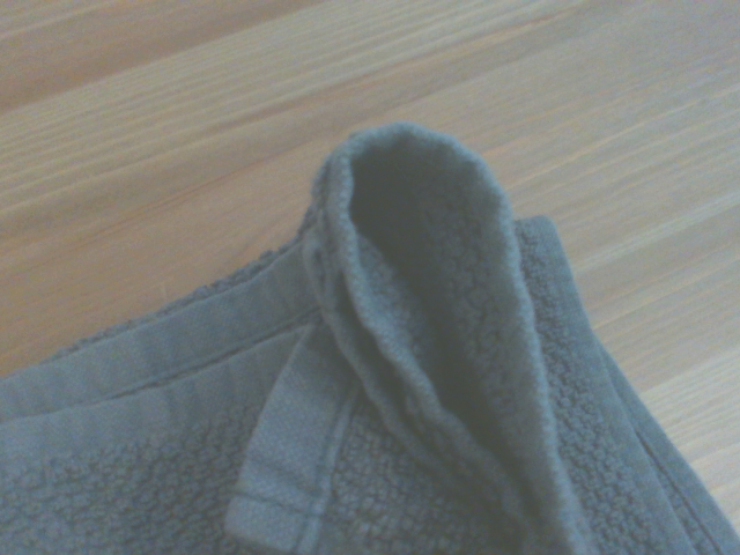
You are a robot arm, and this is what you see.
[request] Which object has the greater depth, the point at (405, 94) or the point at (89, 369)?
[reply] the point at (405, 94)
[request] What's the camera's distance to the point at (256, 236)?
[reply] 259 millimeters
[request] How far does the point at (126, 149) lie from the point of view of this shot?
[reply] 270 millimeters
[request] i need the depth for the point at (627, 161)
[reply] 281 millimeters
